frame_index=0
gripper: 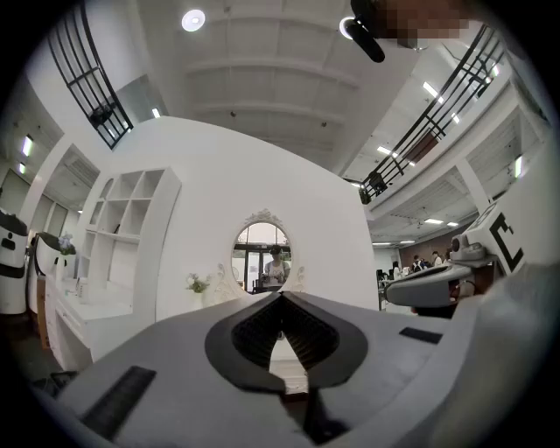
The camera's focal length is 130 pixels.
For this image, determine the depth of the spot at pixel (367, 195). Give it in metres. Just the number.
3.58
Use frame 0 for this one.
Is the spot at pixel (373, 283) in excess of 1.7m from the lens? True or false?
false
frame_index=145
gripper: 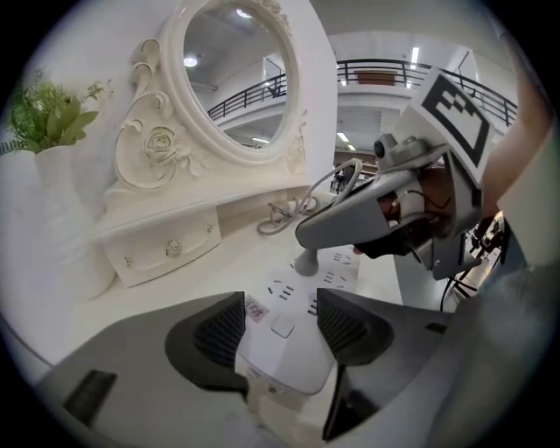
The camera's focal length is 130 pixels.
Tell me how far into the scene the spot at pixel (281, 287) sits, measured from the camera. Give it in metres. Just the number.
0.13
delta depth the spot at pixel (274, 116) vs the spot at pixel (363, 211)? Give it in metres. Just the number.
3.13
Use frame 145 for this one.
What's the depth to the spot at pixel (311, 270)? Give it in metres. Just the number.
0.15
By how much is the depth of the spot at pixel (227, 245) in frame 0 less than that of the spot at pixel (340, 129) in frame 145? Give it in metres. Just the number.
2.80
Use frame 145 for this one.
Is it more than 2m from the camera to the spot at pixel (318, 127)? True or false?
false
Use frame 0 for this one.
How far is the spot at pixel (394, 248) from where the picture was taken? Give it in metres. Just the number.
5.62
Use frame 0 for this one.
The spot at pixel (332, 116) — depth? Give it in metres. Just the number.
3.49
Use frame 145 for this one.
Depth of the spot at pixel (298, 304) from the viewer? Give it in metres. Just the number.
0.11
